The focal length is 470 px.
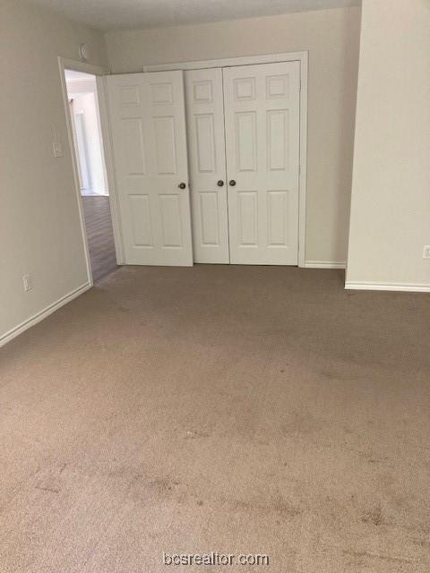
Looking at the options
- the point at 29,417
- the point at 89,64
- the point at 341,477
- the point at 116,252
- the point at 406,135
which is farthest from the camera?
the point at 116,252

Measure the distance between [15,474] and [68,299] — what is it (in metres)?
2.36

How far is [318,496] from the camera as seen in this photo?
6.27 feet

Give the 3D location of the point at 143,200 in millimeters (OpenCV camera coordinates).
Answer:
(-779, -935, 5191)

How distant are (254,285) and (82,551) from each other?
3120 mm

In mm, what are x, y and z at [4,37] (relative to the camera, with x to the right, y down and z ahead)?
(-1505, -1780, 3389)

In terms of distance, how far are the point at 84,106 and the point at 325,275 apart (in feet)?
29.8

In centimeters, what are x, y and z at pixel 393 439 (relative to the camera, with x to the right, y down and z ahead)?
(84, 72, 224)

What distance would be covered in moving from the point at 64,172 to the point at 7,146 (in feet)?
2.49

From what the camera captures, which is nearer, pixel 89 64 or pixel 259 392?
pixel 259 392

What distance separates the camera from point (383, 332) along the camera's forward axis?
3.38 meters

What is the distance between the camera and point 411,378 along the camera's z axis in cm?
276

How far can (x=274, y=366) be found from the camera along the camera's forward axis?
2955mm

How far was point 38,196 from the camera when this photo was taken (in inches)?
152

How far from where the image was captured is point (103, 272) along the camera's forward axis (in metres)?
5.22

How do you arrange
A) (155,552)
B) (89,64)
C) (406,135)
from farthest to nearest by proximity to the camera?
1. (89,64)
2. (406,135)
3. (155,552)

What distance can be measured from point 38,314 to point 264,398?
84.6 inches

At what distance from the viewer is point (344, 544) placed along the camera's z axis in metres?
1.69

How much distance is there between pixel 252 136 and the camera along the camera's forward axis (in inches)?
189

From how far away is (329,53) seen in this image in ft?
14.4

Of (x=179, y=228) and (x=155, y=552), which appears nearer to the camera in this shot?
(x=155, y=552)

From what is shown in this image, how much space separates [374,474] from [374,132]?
2792 mm

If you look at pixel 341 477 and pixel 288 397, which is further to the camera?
pixel 288 397
